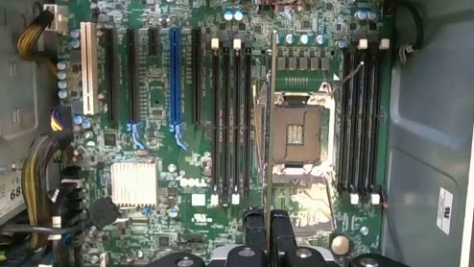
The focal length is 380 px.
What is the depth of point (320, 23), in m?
0.36
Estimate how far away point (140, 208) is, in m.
0.38
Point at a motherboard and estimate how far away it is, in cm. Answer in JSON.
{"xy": [217, 101], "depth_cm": 36.5}
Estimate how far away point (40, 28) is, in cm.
29.7
